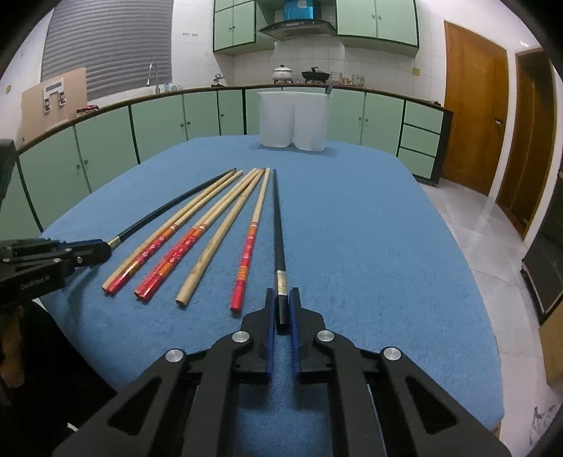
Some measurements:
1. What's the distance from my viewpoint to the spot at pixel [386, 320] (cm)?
approx. 11.3 cm
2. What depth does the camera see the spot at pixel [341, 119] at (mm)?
approx. 1744 mm
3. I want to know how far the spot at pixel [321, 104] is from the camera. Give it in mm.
approx. 343 mm
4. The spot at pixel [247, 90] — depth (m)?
approx. 1.936 m
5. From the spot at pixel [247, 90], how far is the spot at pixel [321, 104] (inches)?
approx. 84.9 in
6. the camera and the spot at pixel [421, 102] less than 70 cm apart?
no
